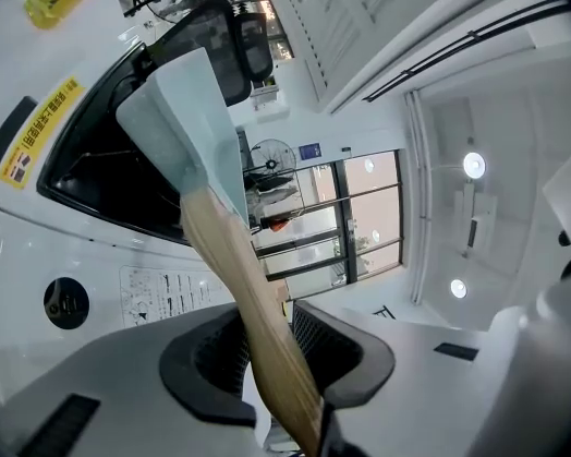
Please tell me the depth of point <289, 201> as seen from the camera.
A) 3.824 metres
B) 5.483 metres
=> A)
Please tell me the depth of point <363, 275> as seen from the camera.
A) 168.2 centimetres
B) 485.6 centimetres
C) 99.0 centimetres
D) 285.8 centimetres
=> B)
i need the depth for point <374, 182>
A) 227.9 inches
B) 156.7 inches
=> B)
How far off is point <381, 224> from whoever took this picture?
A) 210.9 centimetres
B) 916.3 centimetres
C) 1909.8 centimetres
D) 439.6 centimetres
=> D)
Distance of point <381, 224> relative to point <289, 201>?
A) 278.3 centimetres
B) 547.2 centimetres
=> A)
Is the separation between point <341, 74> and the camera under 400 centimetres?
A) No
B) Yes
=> B)
